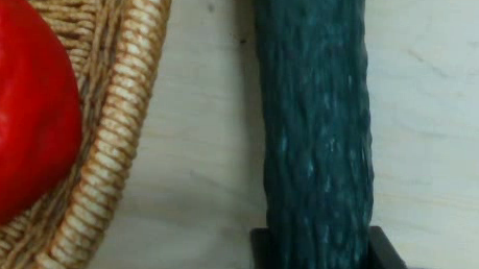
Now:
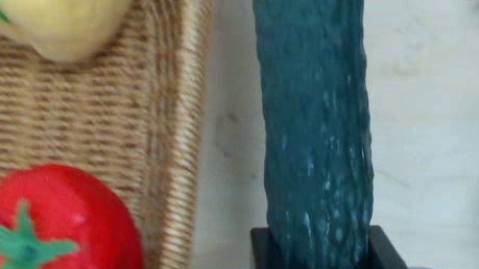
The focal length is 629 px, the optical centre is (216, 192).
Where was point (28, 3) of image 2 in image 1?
out of view
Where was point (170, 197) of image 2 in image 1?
[126, 18]
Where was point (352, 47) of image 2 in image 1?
moved
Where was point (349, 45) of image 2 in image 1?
moved
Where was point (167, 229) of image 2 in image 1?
[116, 65]
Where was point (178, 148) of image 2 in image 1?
out of view
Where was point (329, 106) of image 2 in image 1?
moved
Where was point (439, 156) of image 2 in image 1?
out of view
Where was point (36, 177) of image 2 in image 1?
out of view
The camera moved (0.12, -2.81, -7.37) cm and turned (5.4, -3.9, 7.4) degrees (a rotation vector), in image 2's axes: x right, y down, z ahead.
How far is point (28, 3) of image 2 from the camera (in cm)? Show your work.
Match in image 1: out of view, so can't triangulate
Estimated depth ≈ 26.7 cm
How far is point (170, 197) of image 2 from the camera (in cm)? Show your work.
Match in image 1: (126, 18)
Lens distortion: small
Corrected for the turn = (126, 18) rotated by (-5.4, 3.9, -7.4) degrees = (153, 91)
Parallax in y = 91 − 197 = -106 px
Pixels from centre = 91 − 192 = -101 px
Depth = (focal length × move down − pixels from centre × move ahead) ÷ parallax = (629 × (-2.81) − (-101) × (-7.37)) ÷ (-106) = (-1767.49 − 744.37) ÷ (-106) = -2511.86 ÷ (-106) = 23.7 cm
